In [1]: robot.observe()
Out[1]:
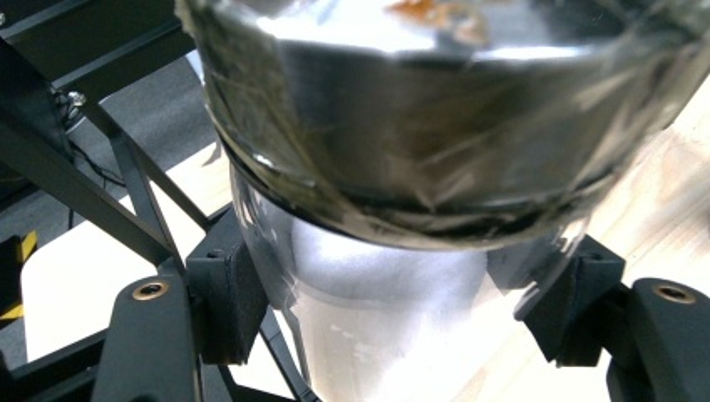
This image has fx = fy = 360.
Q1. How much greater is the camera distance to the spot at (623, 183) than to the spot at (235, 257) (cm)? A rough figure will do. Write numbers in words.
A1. twenty-seven centimetres

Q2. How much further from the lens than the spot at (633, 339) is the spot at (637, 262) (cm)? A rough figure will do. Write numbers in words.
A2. twenty-four centimetres

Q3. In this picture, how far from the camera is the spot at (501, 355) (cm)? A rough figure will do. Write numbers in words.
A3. twenty-eight centimetres

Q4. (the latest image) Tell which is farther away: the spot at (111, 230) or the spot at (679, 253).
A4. the spot at (679, 253)

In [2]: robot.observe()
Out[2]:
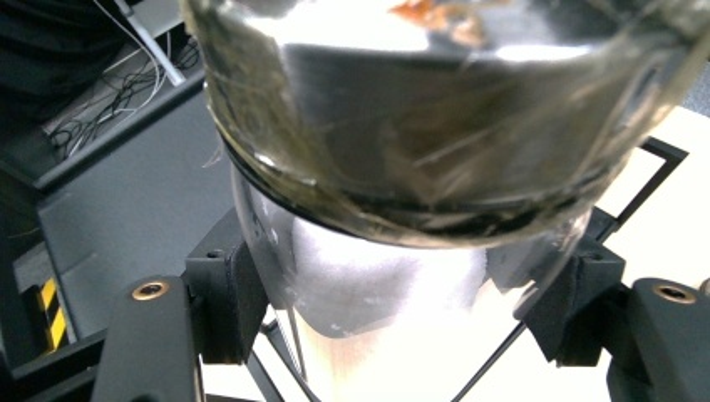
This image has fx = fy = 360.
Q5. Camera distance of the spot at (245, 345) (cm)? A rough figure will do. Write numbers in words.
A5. eight centimetres

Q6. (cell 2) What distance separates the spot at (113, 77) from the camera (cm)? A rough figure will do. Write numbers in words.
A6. one hundred ninety-five centimetres

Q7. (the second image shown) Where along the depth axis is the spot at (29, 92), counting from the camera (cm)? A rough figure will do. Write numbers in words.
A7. one hundred sixty-nine centimetres

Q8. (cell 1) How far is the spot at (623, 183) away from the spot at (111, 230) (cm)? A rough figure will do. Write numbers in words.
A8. forty-one centimetres

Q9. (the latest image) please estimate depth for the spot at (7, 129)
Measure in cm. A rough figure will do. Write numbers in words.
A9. one hundred forty-five centimetres

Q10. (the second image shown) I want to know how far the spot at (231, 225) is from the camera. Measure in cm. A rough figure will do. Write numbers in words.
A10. nine centimetres

